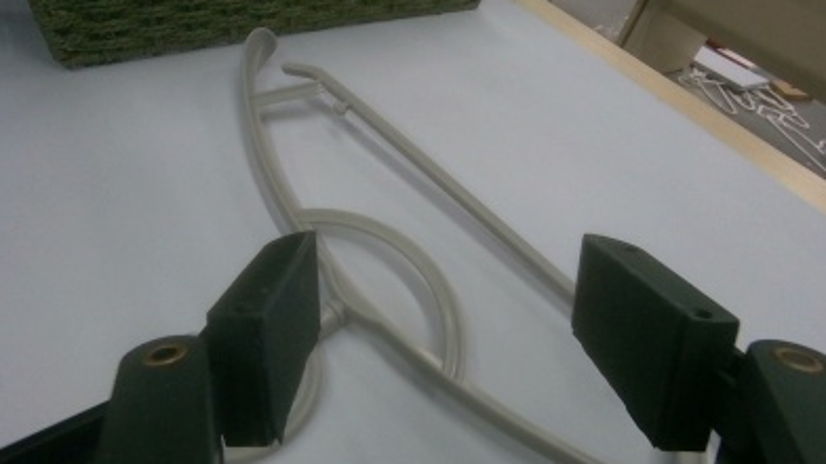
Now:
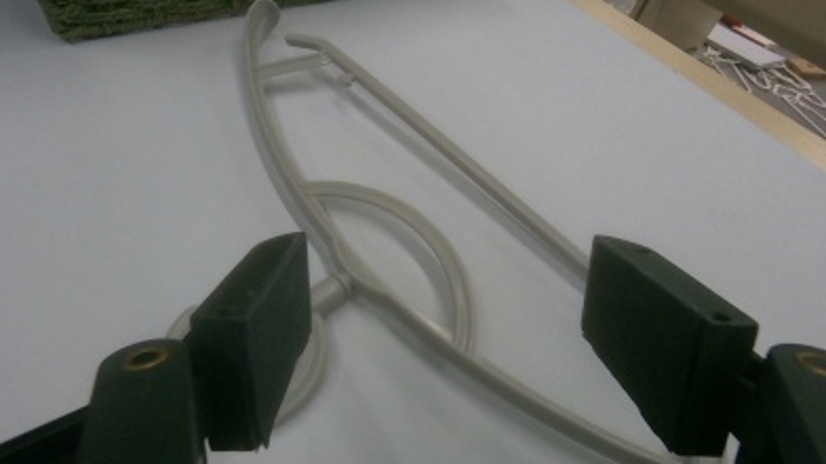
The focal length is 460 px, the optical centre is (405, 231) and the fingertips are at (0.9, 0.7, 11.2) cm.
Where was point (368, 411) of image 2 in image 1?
[361, 438]
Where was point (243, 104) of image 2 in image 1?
[240, 131]
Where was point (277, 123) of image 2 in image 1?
[272, 150]
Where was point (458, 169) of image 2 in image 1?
[448, 196]
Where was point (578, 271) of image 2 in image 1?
[564, 296]
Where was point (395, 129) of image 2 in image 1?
[388, 157]
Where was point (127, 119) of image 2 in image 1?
[125, 145]
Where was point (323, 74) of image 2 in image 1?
[318, 102]
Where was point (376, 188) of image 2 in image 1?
[369, 216]
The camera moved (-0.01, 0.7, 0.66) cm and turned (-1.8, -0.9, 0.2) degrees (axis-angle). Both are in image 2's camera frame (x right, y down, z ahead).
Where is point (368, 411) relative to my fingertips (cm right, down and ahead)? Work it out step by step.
Same point in image 1: (361, 438)
Lens distortion: small, but the shift is too small to rely on once the turn is undone
Depth ≈ 18.2 cm
Right of the camera = (x − centre x) × depth ÷ focal length = (368 − 405) × 18.2 ÷ 460 = -1.5 cm
Down from the camera = (y − centre y) × depth ÷ focal length = (411 − 231) × 18.2 ÷ 460 = 7.1 cm
Offset = (right, down, depth) − fingertips = (-1.5, 7.1, 18.2) − (0.9, 0.7, 11.2) = (-2.4, 6.4, 7.0) cm
Between the fingers? no
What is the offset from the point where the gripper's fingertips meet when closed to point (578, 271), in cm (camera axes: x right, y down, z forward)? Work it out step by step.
Same point in image 1: (564, 296)
Lens distortion: small, but the shift is too small to rely on once the turn is undone
Depth ≈ 24.2 cm
Right of the camera = (x − centre x) × depth ÷ focal length = (578 − 405) × 24.2 ÷ 460 = 9.1 cm
Down from the camera = (y − centre y) × depth ÷ focal length = (271 − 231) × 24.2 ÷ 460 = 2.1 cm
Offset = (right, down, depth) − fingertips = (9.1, 2.1, 24.2) − (0.9, 0.7, 11.2) = (8.2, 1.4, 13.0) cm
Between the fingers? no
